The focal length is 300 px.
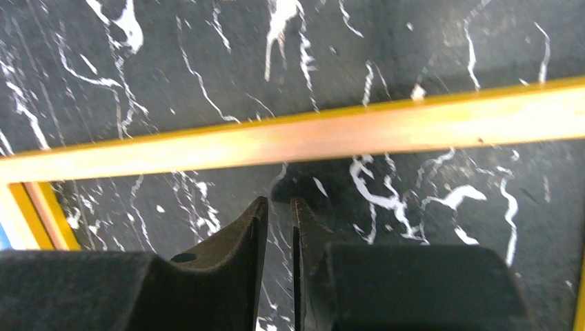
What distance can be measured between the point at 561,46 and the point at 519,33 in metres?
0.014

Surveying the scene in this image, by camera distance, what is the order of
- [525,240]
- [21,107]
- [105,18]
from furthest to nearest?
[21,107] → [105,18] → [525,240]

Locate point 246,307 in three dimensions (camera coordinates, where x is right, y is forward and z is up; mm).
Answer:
(-15, 96, -45)

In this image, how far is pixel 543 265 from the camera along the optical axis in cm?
12.8

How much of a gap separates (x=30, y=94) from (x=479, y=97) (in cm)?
23.8

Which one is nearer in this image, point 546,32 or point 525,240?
point 546,32

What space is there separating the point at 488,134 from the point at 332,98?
0.197 ft

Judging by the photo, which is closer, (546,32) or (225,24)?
(546,32)

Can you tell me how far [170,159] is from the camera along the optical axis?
146 millimetres

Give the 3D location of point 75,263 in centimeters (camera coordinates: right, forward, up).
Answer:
(-2.4, 3.2, -1.0)

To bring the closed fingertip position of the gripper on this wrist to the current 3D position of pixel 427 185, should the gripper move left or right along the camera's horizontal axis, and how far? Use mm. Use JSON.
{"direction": "right", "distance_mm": 67}

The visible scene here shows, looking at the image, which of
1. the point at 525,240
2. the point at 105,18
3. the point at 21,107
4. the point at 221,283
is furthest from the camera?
the point at 21,107

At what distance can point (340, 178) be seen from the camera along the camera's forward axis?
0.141 metres

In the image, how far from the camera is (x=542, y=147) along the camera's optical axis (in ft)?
0.371

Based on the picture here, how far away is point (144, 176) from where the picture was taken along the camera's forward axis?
176 mm

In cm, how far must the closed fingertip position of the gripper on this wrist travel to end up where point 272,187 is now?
0.9

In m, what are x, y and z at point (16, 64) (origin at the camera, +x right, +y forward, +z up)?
(-0.163, 0.175, 0.061)

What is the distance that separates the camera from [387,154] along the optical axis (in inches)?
5.16

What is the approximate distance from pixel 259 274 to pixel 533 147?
122mm

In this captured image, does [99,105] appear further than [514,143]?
Yes

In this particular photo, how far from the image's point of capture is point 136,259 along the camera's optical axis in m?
0.035

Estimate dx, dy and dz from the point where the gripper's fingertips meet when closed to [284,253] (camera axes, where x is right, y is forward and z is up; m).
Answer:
(0.003, 0.017, -0.030)

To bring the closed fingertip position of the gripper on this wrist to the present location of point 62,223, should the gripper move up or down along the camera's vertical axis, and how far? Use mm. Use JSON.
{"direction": "down", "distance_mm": 21}

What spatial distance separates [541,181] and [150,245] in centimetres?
21.2

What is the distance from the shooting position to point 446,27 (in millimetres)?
109

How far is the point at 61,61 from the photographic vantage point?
16.4 cm

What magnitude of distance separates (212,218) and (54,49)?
0.419ft
